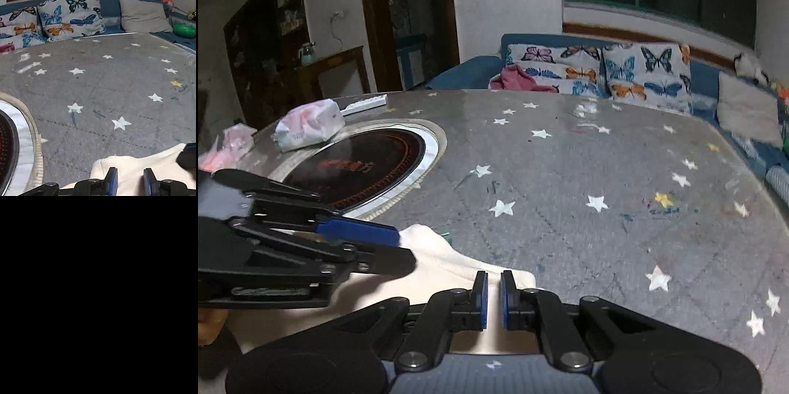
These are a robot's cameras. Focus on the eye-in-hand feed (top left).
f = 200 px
Query: Can you estimate how far the blue sofa near (112, 6) is from the grey star-patterned table cover near (103, 86)?
Options: 89.5 cm | 801.6 cm | 386.0 cm | 185.9 cm
Result: 185.9 cm
Query: Checking: how far is the grey star-patterned table cover near (103, 86) from my camera right now?
Options: 48.0 cm | 32.1 cm | 21.5 cm
Result: 32.1 cm
Query: camera distance: the blue sofa near (112, 6) less than the cream-white soft cloth garment near (127, 169)?
Options: No | Yes
Result: No
Query: Give the depth of the surface at (49, 64) relative to the camera.
Options: 39.6 cm | 191.2 cm | 87.0 cm | 18.0 cm
Result: 39.6 cm
Query: Distance of the cream-white soft cloth garment near (127, 169) relative to the surface at (182, 83)?
Options: 7.1 cm | 23.4 cm | 12.9 cm
Result: 23.4 cm
Query: How far away does the surface at (175, 132) sit from the point where this was shot?
Options: 23.1 cm | 2.6 cm | 5.4 cm | 11.2 cm
Result: 23.1 cm
Query: distance from camera to the surface at (182, 83)?
Options: 34.6 cm | 52.8 cm | 22.6 cm | 80.6 cm
Result: 34.6 cm
